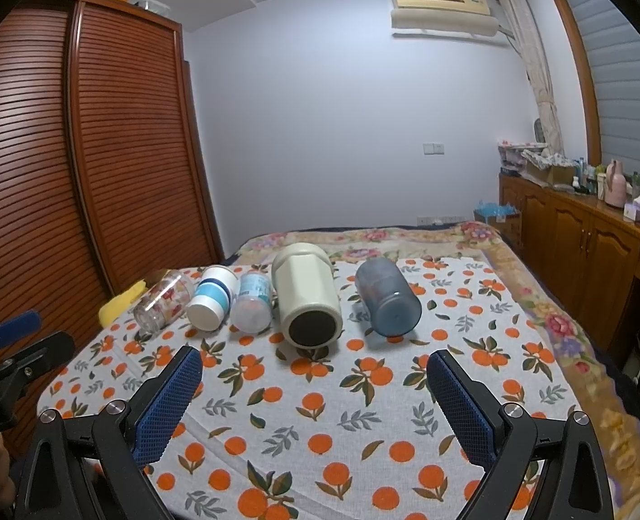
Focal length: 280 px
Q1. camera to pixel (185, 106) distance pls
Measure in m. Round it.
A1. 1.2

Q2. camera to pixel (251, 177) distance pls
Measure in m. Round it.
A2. 2.3

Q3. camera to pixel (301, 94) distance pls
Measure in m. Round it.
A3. 2.0

